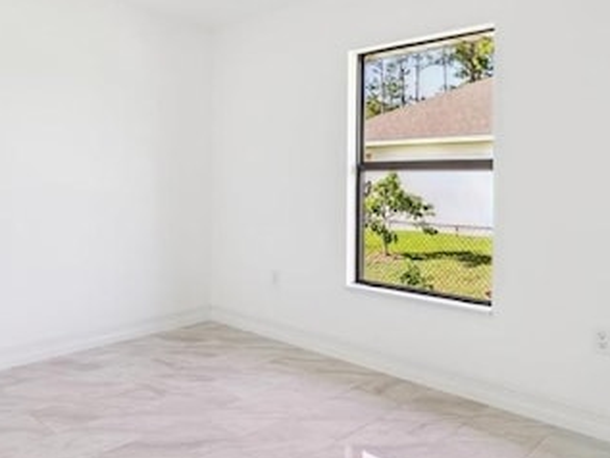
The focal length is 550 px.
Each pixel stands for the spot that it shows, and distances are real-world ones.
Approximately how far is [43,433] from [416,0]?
3164 mm

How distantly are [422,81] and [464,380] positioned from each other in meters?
1.81

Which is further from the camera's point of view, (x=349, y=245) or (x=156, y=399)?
(x=349, y=245)

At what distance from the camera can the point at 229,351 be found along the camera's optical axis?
13.0ft

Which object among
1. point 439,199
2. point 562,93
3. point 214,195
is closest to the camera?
point 562,93

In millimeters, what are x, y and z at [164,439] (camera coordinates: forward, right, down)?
(2605, -678, 989)

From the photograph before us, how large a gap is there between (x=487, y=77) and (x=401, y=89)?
584 mm

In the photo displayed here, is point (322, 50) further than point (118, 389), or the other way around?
point (322, 50)

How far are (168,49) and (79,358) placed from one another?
2.45 m

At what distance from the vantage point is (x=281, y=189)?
419cm

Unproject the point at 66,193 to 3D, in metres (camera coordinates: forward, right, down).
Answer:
(3.64, -1.68, -0.25)

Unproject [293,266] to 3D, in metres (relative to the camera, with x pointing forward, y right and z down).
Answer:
(4.17, -0.11, 0.27)

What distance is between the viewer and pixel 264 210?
14.2 feet

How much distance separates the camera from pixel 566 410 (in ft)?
9.81

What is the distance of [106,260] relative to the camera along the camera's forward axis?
392 centimetres

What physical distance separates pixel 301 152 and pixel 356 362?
151 cm

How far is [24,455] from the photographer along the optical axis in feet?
7.74

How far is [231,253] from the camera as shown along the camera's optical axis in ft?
15.0

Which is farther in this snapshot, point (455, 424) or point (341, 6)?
point (341, 6)

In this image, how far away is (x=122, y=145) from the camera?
13.0ft

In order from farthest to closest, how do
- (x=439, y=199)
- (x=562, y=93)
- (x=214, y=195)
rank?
(x=214, y=195), (x=439, y=199), (x=562, y=93)

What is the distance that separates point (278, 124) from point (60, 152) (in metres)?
1.62

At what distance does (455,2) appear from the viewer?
3216 millimetres
